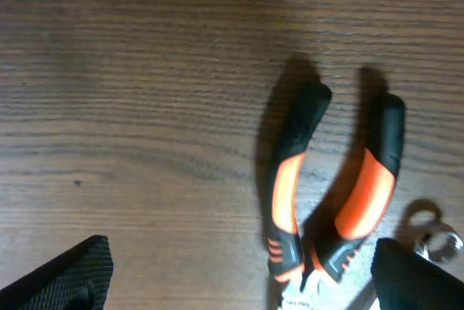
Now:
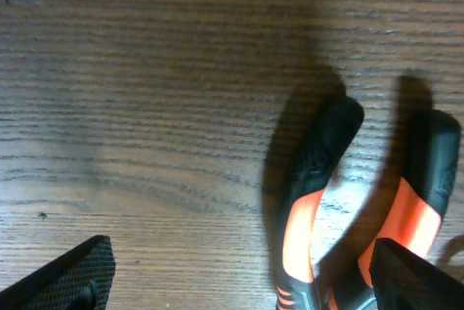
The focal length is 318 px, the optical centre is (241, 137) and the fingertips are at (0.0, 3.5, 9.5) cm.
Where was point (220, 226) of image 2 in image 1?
[222, 192]
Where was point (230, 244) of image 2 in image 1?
[230, 208]
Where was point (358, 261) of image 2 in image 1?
[334, 220]
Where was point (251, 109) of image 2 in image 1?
[247, 94]
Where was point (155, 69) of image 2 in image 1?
[172, 62]
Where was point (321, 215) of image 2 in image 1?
[304, 182]
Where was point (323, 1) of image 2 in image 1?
[300, 11]
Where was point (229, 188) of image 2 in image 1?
[229, 159]
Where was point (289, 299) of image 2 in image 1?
[278, 249]
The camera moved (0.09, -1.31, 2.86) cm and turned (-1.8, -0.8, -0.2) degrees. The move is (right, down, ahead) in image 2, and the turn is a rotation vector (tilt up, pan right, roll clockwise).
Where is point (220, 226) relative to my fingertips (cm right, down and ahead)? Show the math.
In image 1: (222, 192)
Lens distortion: small
Without the rotation = (222, 192) rotated by (1.8, 0.8, 0.2) degrees = (226, 182)
Parallax in y = 182 - 226 = -44 px
Pixels from centre = 182 - 137 = 45 px
Depth = (focal length × move down - pixels from centre × move ahead) / parallax = (318 × (-1.31) - 45 × 2.86) / (-44) = (-416.58 - 128.7) / (-44) = -545.28 / (-44) = 12.4 cm
Right of the camera = (x - centre x) × depth / focal length = (220 - 241) × 12.4 / 318 = -0.8 cm
Down from the camera = (y - centre y) × depth / focal length = (226 - 137) × 12.4 / 318 = 3.5 cm
Offset = (right, down, depth) - fingertips = (-0.8, 3.5, 12.4) - (0.0, 3.5, 9.5) = (-0.8, 0.0, 2.9) cm
Is that point where the fingertips would close? no
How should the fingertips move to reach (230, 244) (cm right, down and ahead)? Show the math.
In image 1: (230, 208)
Lens distortion: small
Without the rotation = (230, 208) rotated by (1.8, 0.8, 0.2) degrees = (234, 198)
Parallax in y = 198 - 244 = -46 px
Pixels from centre = 198 - 137 = 61 px
Depth = (focal length × move down - pixels from centre × move ahead) / parallax = (318 × (-1.31) - 61 × 2.86) / (-46) = (-416.58 - 174.46) / (-46) = -591.04 / (-46) = 12.8 cm
Right of the camera = (x - centre x) × depth / focal length = (230 - 241) × 12.8 / 318 = -0.4 cm
Down from the camera = (y - centre y) × depth / focal length = (244 - 137) × 12.8 / 318 = 4.3 cm
Offset = (right, down, depth) - fingertips = (-0.4, 4.3, 12.8) - (0.0, 3.5, 9.5) = (-0.4, 0.8, 3.3) cm
Is that point where the fingertips would close? no
